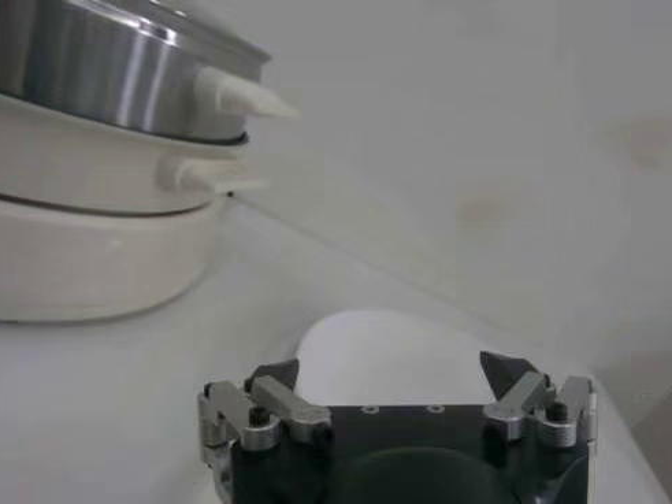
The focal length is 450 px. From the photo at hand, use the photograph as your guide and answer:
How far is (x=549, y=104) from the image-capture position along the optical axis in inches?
23.10

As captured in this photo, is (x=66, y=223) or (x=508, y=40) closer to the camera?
(x=66, y=223)

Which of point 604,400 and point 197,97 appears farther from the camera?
point 604,400

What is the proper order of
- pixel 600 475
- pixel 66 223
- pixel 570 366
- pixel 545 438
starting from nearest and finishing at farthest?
1. pixel 545 438
2. pixel 66 223
3. pixel 600 475
4. pixel 570 366

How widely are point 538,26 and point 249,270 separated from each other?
48.3 centimetres

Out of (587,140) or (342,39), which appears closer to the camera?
(587,140)

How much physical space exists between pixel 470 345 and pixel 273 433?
1.302 ft

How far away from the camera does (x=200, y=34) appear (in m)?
0.29

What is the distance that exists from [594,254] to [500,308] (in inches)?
6.04

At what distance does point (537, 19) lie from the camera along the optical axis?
22.46 inches

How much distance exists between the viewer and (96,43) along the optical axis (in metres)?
0.25

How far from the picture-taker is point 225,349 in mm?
372

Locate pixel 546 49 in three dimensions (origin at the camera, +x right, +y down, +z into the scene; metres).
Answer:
(0.278, -0.266, 0.575)

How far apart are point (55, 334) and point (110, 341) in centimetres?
3.4

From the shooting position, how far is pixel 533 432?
15.0 cm

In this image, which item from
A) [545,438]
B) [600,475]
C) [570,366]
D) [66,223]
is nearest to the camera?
[545,438]

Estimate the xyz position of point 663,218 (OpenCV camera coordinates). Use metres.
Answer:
(0.447, -0.046, 0.579)

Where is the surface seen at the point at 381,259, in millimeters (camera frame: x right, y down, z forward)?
(70, 12, 686)

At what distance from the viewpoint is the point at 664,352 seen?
0.61m

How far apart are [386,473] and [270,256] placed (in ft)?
1.51

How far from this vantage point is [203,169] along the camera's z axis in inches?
12.35

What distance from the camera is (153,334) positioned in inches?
14.18

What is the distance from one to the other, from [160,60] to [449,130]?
0.44m
